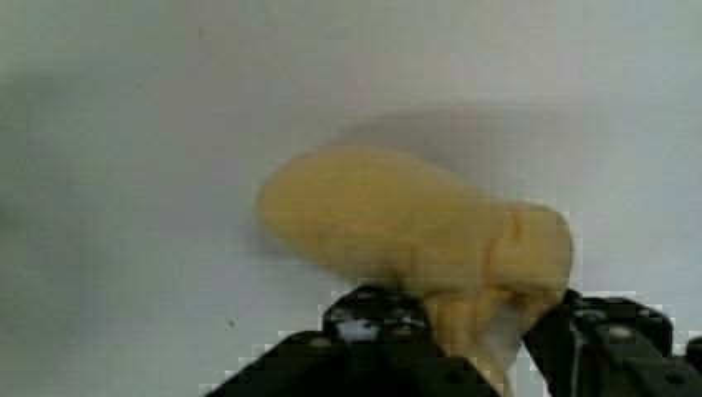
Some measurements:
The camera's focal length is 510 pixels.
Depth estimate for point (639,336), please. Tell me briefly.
Estimated at 11.1 centimetres.
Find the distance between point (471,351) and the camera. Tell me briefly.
About 13.0 centimetres.
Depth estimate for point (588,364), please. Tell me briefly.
It's roughly 11.9 centimetres from the lens.
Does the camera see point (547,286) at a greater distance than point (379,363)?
Yes
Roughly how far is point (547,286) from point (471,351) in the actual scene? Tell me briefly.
Around 2.6 centimetres.
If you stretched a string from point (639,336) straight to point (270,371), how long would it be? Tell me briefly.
Somewhere around 7.9 centimetres.
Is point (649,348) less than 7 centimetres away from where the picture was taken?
No
